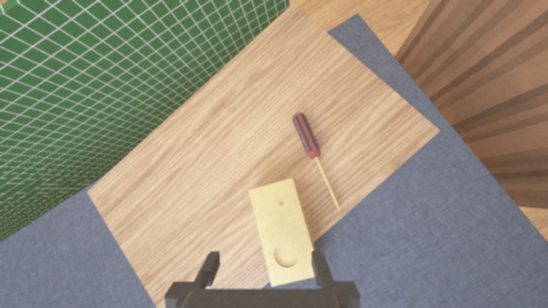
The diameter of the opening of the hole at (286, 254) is 1.2 inches.
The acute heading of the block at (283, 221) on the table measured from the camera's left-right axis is 75 degrees.
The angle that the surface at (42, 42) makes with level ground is 90 degrees.
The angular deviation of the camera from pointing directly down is 13 degrees.
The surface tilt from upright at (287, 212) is 90 degrees.
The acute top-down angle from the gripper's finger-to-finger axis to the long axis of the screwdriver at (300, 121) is 69 degrees.
